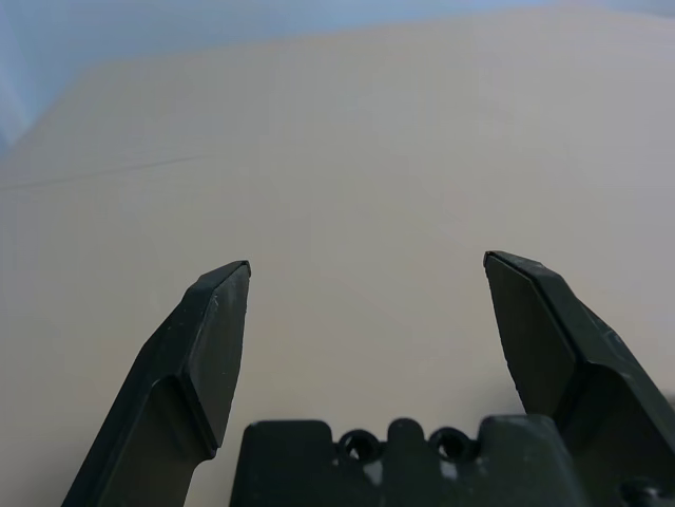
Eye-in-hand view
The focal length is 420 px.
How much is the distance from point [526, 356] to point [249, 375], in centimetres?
About 16.2 centimetres.
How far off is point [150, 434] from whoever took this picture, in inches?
About 2.8 inches.
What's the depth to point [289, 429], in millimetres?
About 61 millimetres.
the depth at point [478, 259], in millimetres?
About 287 millimetres.
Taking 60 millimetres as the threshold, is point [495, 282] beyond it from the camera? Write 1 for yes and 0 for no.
1
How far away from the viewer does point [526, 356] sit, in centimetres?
About 9.7 centimetres.
